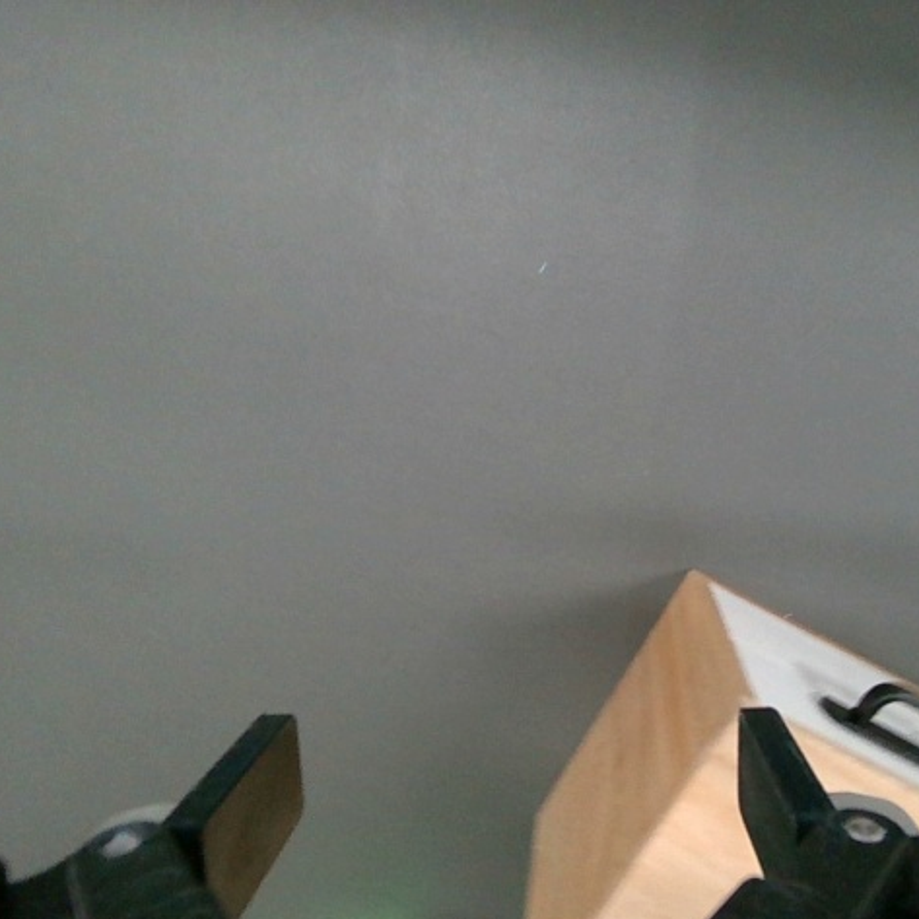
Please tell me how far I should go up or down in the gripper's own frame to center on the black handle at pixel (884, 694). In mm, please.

92 mm down.

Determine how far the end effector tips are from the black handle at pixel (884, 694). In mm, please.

348 mm.

